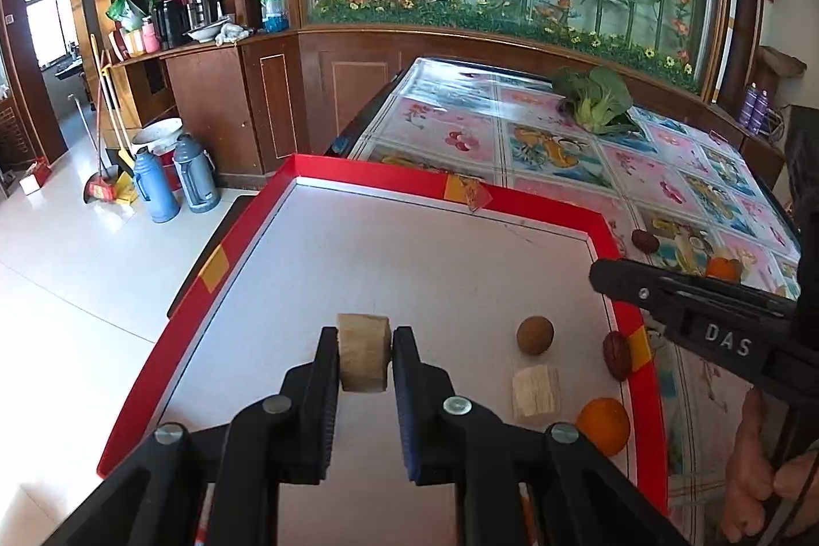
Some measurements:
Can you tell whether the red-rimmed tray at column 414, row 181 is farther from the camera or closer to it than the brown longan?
Farther
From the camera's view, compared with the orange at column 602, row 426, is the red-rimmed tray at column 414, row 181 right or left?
Left
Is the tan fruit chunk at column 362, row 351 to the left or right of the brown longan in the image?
Left
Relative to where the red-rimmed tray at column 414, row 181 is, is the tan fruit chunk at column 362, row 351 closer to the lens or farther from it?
Closer
